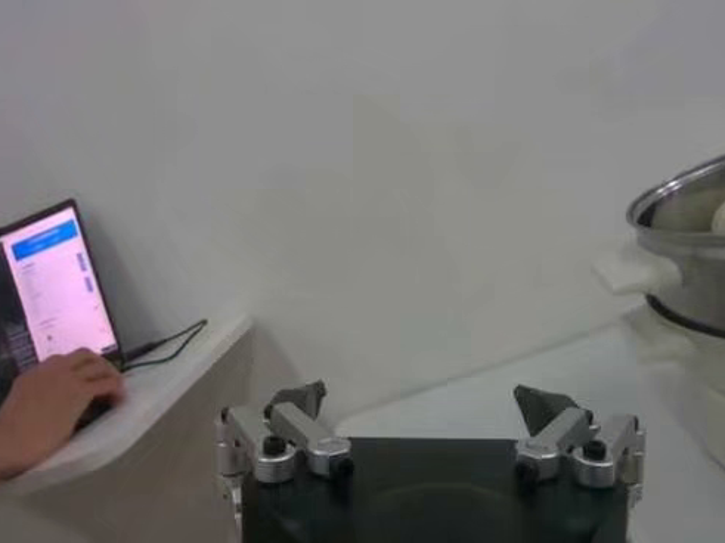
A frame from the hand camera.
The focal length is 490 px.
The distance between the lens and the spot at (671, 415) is 47 centimeters.
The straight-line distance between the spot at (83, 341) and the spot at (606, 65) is 82 centimeters.
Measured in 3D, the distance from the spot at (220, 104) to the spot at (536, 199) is 46 centimeters.
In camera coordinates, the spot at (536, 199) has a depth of 65 centimeters.
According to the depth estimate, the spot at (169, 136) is 71 centimeters from the camera.
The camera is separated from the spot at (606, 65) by 60 centimeters.
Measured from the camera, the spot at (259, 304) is 75 centimeters away.
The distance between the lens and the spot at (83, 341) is 74 centimeters.
